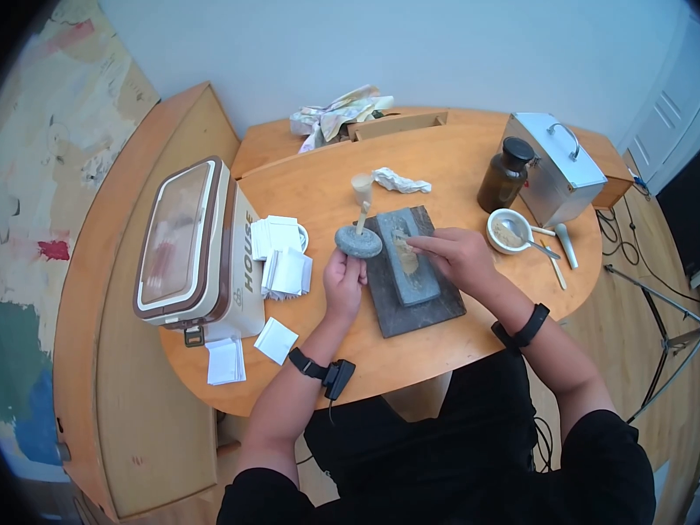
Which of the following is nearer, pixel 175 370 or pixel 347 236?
pixel 347 236

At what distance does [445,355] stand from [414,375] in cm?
6.5

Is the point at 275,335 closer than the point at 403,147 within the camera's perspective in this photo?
Yes

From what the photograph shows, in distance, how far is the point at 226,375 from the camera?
426mm

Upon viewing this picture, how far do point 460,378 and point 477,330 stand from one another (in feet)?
0.65

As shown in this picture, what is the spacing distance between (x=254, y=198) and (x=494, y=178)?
55.6cm

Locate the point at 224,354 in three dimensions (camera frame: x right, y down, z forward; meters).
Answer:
(-0.241, 0.171, 0.449)

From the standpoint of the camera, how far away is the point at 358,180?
1.735ft

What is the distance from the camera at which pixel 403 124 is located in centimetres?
75.5

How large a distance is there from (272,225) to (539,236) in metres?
0.56

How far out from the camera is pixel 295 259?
0.47m

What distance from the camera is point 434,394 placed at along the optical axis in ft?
2.96

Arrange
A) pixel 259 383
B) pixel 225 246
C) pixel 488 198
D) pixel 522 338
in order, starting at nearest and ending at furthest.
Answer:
1. pixel 522 338
2. pixel 225 246
3. pixel 259 383
4. pixel 488 198

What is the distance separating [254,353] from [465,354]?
0.39 m

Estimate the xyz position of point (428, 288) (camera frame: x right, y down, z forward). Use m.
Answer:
(0.116, 0.039, 0.386)

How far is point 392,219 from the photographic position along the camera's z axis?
44.6 cm

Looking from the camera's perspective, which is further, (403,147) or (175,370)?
(403,147)

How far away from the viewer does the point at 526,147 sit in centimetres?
36.2

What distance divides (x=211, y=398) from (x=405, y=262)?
45.5 cm

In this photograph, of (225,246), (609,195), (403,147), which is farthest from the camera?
(609,195)

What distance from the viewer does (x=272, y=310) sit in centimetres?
49.3

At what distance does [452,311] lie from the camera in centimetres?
41.2

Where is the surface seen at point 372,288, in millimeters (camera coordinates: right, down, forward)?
(39, 44, 452)
